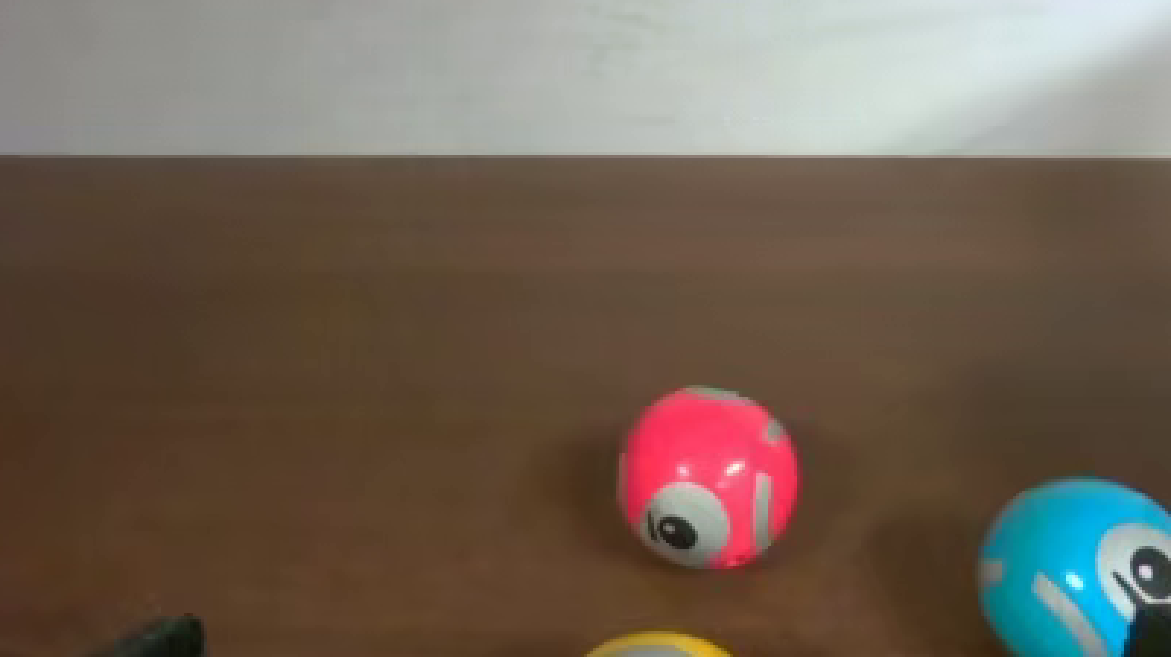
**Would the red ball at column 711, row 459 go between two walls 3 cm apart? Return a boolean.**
false

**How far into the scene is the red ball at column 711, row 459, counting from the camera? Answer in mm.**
Seen from the camera, the red ball at column 711, row 459 lies at a depth of 291 mm.

